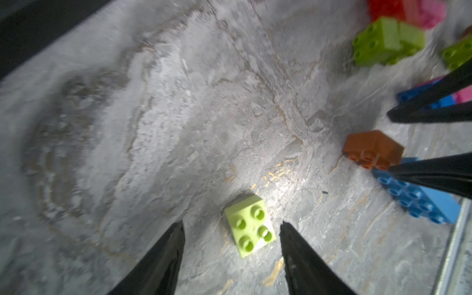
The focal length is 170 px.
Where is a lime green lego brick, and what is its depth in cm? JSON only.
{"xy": [249, 225], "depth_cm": 12.7}
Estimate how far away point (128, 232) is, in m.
0.129
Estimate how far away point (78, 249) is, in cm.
12.2
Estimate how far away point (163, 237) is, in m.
0.078
